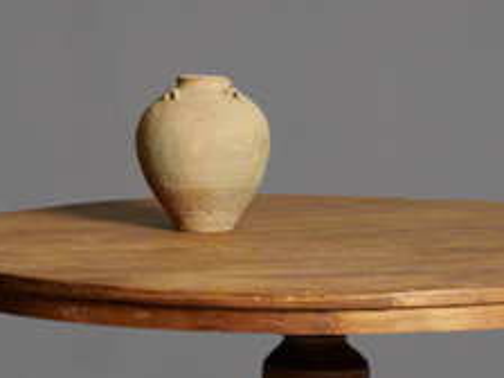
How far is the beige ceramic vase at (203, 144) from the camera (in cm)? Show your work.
Opposite edges: (203, 75), (203, 232)
Actual size ≈ 28.7 cm
Apparent size = 232 - 75 = 157 px
Focal length ≈ 1530 px
Depth = focal length * actual size / apparent size = 1530 * 28.7 / 157 = 279.7 cm
